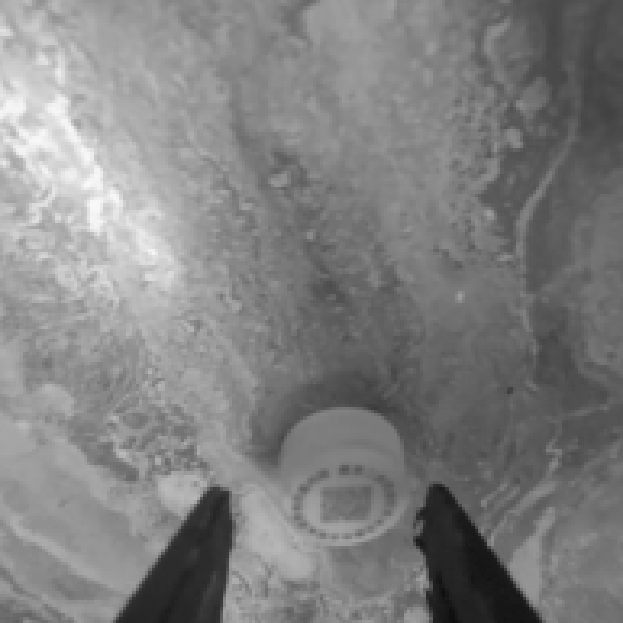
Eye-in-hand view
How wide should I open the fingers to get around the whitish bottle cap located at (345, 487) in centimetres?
2.9 cm
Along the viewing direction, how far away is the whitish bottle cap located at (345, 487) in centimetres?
9.6 cm
